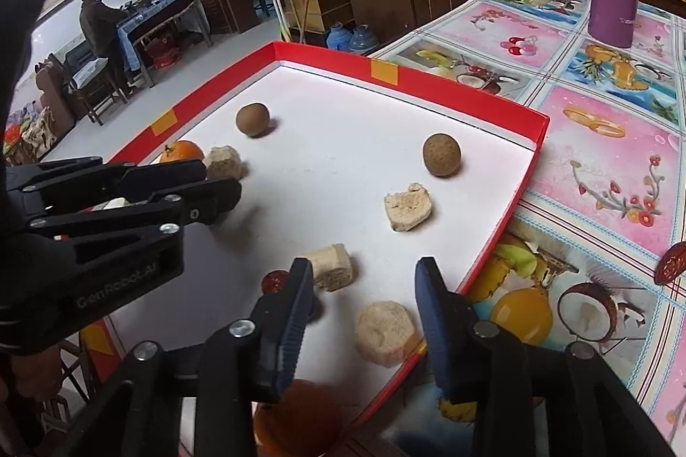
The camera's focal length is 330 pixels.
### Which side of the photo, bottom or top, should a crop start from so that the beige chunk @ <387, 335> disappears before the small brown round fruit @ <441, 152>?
bottom

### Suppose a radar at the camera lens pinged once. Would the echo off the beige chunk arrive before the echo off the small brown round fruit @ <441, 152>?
yes

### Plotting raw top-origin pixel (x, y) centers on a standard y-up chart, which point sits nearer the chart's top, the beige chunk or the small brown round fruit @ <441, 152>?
the beige chunk

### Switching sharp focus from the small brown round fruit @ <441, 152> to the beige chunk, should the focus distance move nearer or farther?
nearer

